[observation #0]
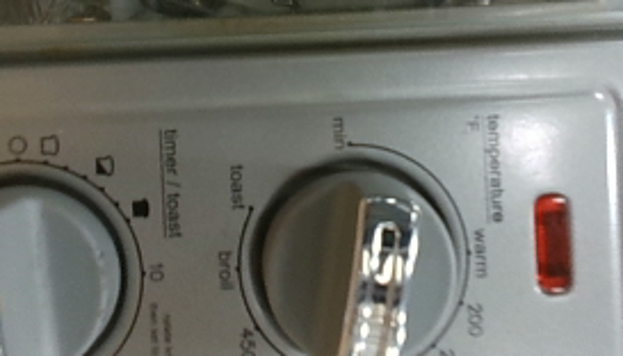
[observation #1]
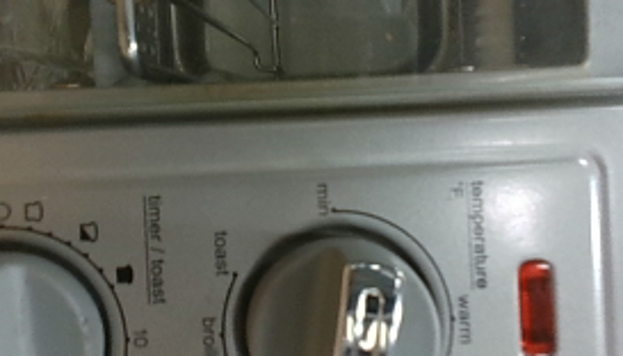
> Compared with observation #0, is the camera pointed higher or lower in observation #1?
Higher
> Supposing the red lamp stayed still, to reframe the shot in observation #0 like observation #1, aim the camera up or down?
Up
